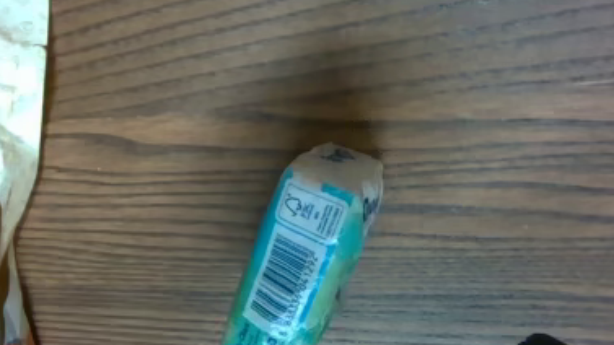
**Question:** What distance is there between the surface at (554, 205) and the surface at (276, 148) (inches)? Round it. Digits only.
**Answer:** 4

